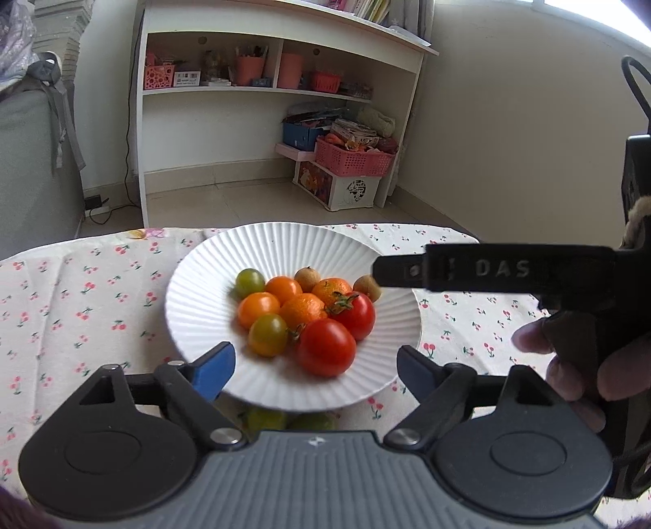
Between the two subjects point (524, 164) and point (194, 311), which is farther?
point (524, 164)

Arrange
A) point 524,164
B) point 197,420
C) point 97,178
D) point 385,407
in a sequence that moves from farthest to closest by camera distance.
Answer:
point 97,178
point 524,164
point 385,407
point 197,420

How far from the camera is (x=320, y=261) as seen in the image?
12.19 inches

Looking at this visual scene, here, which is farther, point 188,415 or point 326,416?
point 326,416

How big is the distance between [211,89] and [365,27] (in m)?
0.541

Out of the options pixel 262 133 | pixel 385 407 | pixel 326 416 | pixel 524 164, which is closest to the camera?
pixel 326 416

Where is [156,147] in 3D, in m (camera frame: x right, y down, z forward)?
(-0.630, -0.520, 1.001)

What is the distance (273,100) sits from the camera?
3.726 ft

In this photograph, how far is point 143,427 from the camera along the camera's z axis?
2.23 inches

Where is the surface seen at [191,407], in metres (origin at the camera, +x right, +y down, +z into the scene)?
(-0.033, 0.034, 0.070)

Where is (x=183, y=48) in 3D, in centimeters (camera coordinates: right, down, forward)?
(-47.6, -82.5, 77.5)

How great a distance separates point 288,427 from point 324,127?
115.6 cm

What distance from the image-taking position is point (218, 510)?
3.8 centimetres

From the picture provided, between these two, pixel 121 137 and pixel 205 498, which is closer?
pixel 205 498

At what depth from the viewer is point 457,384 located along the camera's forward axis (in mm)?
80

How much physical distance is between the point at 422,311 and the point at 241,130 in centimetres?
116.5

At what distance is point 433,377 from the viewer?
9.8 cm

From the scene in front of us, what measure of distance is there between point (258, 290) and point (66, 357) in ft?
0.606

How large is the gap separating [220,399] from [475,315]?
0.919ft

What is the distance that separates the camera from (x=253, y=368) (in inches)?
7.92

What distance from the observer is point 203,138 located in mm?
1093

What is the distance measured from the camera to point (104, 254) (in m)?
0.281

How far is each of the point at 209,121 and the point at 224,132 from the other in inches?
3.47
